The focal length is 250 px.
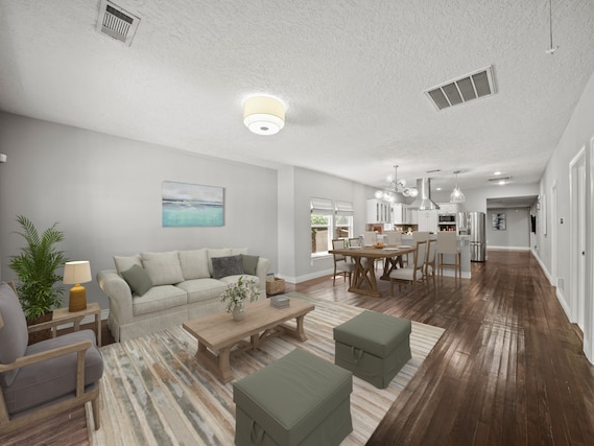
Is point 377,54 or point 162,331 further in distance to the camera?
point 162,331

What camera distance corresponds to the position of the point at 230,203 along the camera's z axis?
17.3 feet

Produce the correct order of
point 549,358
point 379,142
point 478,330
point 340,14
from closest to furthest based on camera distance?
point 340,14, point 549,358, point 478,330, point 379,142

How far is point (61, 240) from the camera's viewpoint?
11.0ft

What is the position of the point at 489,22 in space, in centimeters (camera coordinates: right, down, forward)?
(128, -133, 161)

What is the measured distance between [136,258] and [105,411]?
2.24 m

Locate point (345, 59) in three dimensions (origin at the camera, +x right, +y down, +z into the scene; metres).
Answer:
(0.40, -1.34, 2.04)

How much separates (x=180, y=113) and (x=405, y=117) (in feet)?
9.16

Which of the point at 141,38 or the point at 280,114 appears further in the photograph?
the point at 280,114

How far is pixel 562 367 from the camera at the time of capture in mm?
2190

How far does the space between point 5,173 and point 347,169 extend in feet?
18.4

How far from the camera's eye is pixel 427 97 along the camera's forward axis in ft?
8.56

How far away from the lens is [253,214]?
5.69 metres

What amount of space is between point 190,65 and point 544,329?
15.9 ft

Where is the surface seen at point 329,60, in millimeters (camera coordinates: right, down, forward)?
(273, -1343, 2055)

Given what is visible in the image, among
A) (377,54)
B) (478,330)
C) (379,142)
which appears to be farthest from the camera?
(379,142)

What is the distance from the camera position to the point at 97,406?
1717mm

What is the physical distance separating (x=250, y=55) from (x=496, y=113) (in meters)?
2.96

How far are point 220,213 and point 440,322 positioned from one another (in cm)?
420

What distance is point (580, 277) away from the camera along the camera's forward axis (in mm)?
2715

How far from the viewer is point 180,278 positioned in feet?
12.8

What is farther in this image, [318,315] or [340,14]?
[318,315]

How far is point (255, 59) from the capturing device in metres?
2.06
